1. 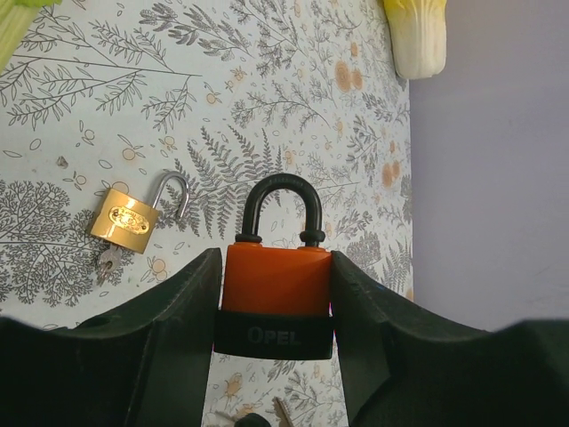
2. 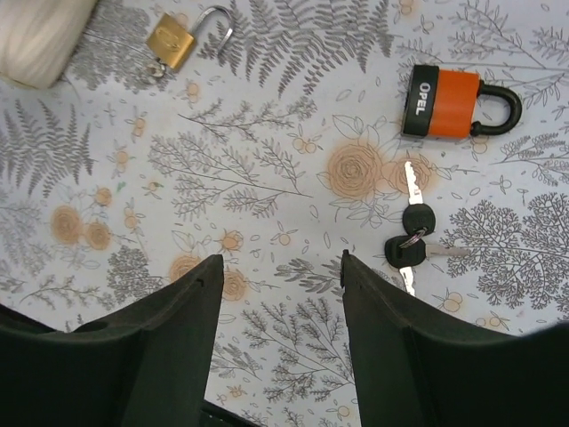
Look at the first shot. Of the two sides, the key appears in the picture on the left.
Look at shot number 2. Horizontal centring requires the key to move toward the left.
